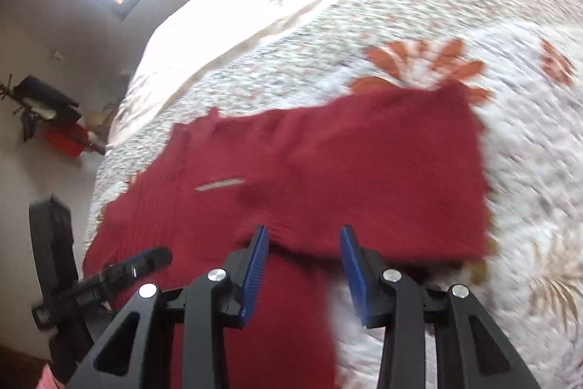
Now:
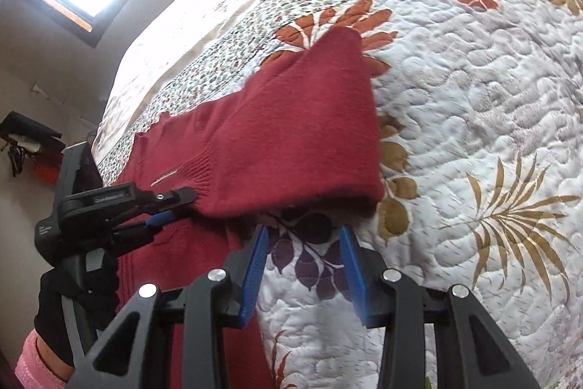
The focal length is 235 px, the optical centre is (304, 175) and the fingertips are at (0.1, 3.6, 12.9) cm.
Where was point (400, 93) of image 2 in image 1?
[492, 158]
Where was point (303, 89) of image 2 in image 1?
[419, 138]
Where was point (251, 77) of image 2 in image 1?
[336, 96]
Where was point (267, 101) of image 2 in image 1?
[371, 138]
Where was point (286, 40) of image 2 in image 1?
[379, 66]
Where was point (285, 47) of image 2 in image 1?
[381, 75]
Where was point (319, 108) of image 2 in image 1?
[437, 164]
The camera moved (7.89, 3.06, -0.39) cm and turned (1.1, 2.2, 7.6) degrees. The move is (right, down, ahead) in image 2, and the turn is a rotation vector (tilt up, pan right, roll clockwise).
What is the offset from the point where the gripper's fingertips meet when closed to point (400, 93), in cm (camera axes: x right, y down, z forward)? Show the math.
Match in image 1: (492, 158)
Lens distortion: too large to triangulate
Depth by eye ≈ 16.3 cm
Right of the camera ≈ 7.4 cm
Down from the camera ≈ -6.3 cm
From the fingertips = (right, down, depth) − fingertips = (7.4, -6.3, 16.3) − (0.1, 3.6, 12.9) = (7.3, -9.9, 3.4) cm
Between the fingers? no
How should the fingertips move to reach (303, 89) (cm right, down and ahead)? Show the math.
Match in image 1: (419, 138)
Lens distortion: too large to triangulate
Depth by eye ≈ 16.9 cm
Right of the camera ≈ 0.0 cm
Down from the camera ≈ -6.5 cm
From the fingertips = (right, down, depth) − fingertips = (0.0, -6.5, 16.9) − (0.1, 3.6, 12.9) = (-0.1, -10.1, 4.0) cm
Between the fingers? no
